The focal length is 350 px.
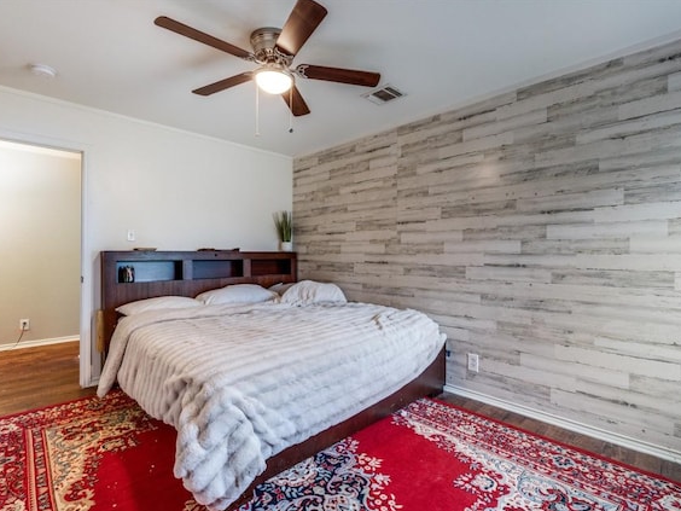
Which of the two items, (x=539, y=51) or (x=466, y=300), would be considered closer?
(x=539, y=51)

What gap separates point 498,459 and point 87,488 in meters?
2.19

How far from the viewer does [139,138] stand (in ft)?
11.5

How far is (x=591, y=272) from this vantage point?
2.30 meters

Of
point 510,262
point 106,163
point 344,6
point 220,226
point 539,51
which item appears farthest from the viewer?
point 220,226

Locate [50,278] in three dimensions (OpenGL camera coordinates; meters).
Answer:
(-3.77, -0.30, -4.70)

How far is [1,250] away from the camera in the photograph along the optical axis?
439cm

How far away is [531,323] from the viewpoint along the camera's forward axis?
2.55 meters

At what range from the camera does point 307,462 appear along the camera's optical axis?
6.63 feet

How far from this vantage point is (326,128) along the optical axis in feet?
12.0

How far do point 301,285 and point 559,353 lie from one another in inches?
94.5

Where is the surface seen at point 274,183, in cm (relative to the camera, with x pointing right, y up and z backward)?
(-84, 94, -458)

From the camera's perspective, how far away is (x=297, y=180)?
4.69 m

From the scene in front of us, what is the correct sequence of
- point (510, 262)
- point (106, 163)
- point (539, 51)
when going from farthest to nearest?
1. point (106, 163)
2. point (510, 262)
3. point (539, 51)

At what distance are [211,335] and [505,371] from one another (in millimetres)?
2187

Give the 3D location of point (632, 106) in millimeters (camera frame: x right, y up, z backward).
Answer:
(1831, 931, -2159)

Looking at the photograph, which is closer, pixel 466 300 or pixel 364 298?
pixel 466 300

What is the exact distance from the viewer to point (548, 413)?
2.47 metres

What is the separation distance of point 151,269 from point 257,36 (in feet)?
8.25

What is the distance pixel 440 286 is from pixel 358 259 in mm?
1050

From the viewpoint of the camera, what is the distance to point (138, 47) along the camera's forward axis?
2250 mm

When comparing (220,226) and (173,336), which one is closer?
(173,336)

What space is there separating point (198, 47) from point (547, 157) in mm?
2471
